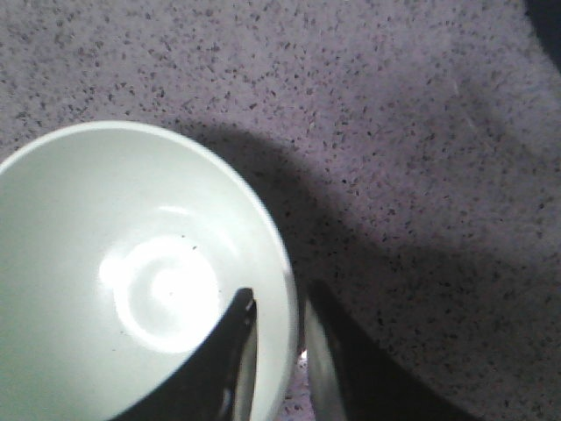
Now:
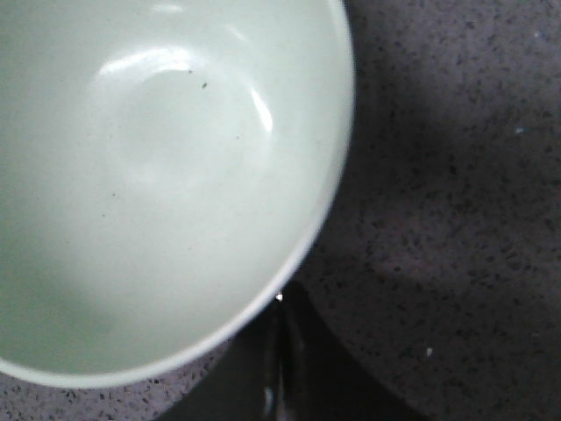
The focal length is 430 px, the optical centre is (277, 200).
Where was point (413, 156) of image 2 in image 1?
[351, 311]
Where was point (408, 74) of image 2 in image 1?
[347, 246]
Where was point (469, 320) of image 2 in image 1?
out of view
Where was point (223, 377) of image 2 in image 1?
on the gripper
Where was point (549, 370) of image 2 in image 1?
out of view
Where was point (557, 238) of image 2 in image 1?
[456, 381]
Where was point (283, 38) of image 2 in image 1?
[249, 243]
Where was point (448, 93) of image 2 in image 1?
[376, 263]
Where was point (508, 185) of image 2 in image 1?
[420, 338]
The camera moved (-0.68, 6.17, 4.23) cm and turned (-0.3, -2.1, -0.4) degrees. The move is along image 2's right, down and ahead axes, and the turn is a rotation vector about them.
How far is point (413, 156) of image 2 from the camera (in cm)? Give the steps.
Same point in image 1: (351, 311)
Lens distortion: small
Without the rotation = (351, 311) rotated by (0.3, 2.1, 0.4) degrees = (366, 310)
Disparity in y = 310 - 156 = 154 px
Pixels from centre = 310 - 200 = 110 px
Depth = (focal length * move down - pixels from centre * move ahead) / disparity = (430 * 6.17 - 110 * 4.23) / 154 = (2653.1 - 465.3) / 154 = 2187.8 / 154 = 14.2 cm
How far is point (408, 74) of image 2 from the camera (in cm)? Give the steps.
Same point in image 1: (347, 246)
Lens distortion: small
Without the rotation = (347, 246) rotated by (0.3, 2.1, 0.4) degrees = (363, 245)
Disparity in y = 245 - 74 = 171 px
Pixels from centre = 245 - 200 = 45 px
Depth = (focal length * move down - pixels from centre * move ahead) / disparity = (430 * 6.17 - 45 * 4.23) / 171 = (2653.1 - 190.35) / 171 = 2462.75 / 171 = 14.4 cm
